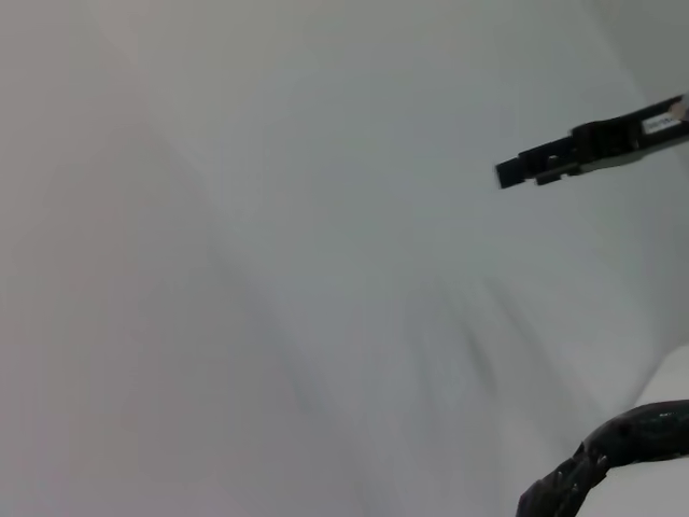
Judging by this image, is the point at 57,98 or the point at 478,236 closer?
the point at 57,98

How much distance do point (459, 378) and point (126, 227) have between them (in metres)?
0.27

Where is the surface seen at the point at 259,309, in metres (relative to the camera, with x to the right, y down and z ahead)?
(-0.049, 0.031, 0.414)

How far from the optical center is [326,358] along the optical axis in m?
0.44

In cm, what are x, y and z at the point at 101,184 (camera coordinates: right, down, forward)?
(-13.3, -4.3, 37.3)

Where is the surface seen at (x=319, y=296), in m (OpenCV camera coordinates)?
(-0.012, 0.024, 0.446)

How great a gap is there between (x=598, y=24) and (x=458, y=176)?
327mm

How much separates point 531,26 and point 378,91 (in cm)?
24.6

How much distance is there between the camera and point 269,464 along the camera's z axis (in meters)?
0.39

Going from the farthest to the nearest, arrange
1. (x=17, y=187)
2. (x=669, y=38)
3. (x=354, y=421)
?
(x=669, y=38) > (x=354, y=421) > (x=17, y=187)

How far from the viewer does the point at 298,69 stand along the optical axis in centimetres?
48.8

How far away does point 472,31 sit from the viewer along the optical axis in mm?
624

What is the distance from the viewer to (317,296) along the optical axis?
0.44 meters

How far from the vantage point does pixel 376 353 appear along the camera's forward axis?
46.4cm

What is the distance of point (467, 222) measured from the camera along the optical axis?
557mm

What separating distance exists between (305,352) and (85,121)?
0.632 feet

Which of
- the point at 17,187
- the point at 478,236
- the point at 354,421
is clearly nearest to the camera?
the point at 17,187

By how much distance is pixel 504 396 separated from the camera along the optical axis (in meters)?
0.53

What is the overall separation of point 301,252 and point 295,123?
0.10 m

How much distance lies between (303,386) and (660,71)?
0.58m

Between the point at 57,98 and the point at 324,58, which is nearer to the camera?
the point at 57,98

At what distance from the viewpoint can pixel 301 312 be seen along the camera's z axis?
0.43 meters
